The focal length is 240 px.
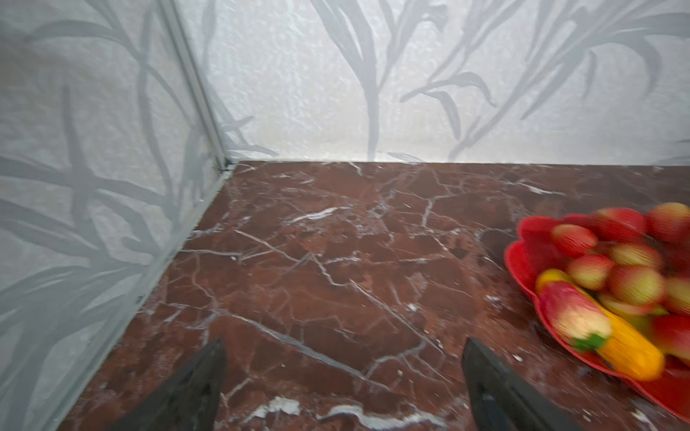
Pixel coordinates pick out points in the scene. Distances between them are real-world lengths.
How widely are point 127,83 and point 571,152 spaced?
933 mm

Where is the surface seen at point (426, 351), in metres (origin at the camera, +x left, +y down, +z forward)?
(-0.098, 0.151, 0.286)

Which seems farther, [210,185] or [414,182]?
[210,185]

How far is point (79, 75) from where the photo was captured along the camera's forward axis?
1.091ft

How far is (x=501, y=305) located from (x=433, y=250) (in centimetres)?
11.3

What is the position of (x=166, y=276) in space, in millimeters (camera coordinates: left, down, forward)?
(267, 87, 365)

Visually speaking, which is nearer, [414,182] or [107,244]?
[107,244]

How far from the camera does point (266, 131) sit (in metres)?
0.60

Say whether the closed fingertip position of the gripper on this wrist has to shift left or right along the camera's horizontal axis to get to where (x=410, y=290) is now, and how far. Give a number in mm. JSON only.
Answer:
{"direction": "right", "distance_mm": 96}

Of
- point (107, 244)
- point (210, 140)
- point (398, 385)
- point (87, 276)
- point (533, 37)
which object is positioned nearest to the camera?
point (398, 385)

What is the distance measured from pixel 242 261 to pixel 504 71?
61.6 cm

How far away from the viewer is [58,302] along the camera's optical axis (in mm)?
312

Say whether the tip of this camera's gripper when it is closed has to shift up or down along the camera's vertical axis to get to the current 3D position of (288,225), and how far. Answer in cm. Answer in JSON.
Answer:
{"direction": "up", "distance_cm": 3.3}

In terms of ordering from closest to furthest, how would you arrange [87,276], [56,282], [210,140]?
[56,282]
[87,276]
[210,140]

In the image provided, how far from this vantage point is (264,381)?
26.6 cm

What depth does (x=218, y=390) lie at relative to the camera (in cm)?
9.0

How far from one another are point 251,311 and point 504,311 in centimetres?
33.6

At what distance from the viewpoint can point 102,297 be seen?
1.193ft

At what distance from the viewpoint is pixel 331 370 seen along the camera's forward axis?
0.27 metres

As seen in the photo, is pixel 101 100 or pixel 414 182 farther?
pixel 414 182

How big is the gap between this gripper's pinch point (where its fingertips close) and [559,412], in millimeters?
64

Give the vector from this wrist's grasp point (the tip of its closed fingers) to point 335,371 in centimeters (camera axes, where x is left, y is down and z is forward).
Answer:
(0.9, 11.5, 17.8)

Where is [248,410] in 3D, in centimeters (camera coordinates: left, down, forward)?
(9.8, 18.8, 24.8)

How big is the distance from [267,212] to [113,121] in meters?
0.27

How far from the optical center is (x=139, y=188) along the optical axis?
0.42 meters

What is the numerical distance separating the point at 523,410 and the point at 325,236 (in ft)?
1.20

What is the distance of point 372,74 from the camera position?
0.52 meters
